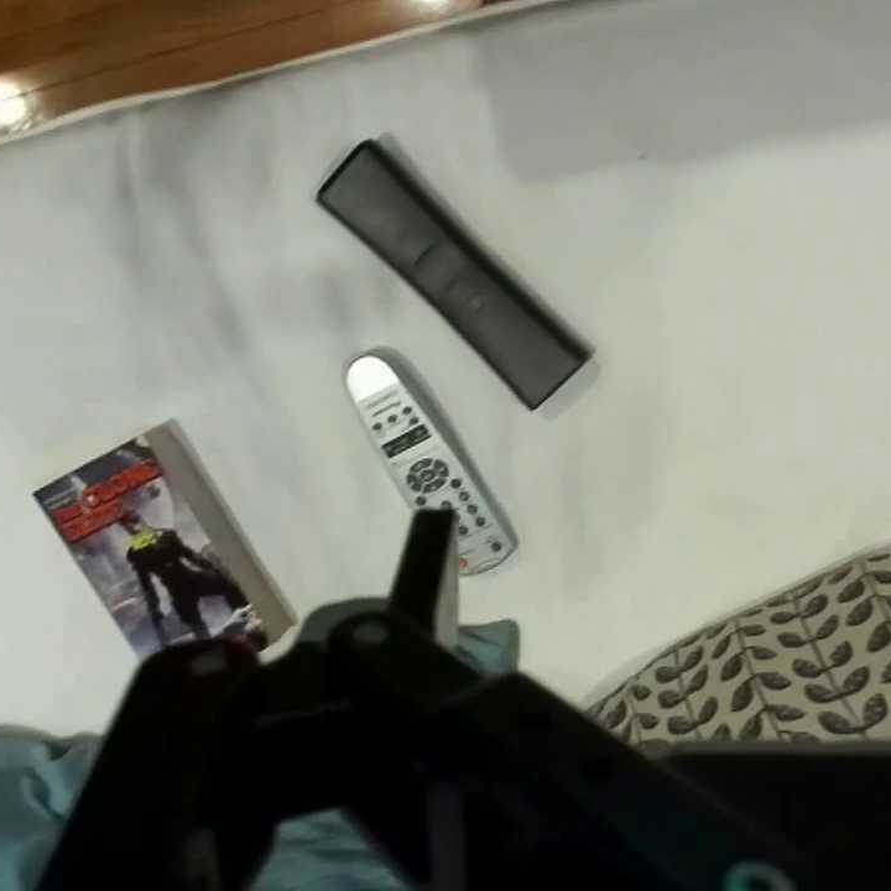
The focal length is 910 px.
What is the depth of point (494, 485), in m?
0.614
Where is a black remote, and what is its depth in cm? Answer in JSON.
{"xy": [373, 196], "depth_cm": 55.8}
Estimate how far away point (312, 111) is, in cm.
57.0
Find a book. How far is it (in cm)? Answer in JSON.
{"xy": [141, 521], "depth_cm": 62.9}
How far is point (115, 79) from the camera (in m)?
1.140
